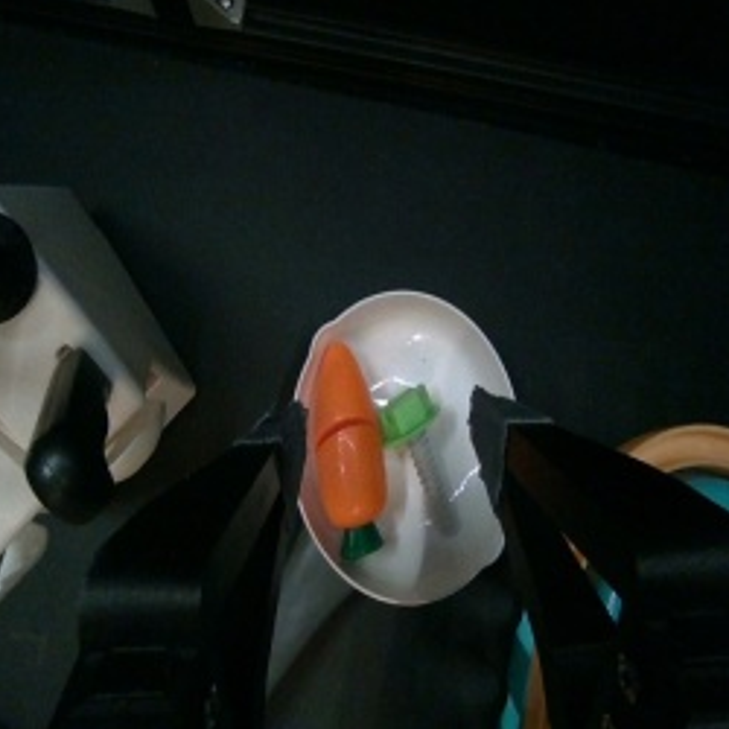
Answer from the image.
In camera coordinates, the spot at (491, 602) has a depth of 8.9 inches.
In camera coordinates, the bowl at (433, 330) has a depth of 9.2 inches.
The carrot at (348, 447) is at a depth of 8.5 inches.
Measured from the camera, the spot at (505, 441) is 4.7 inches away.
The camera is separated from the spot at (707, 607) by 2.8 inches.
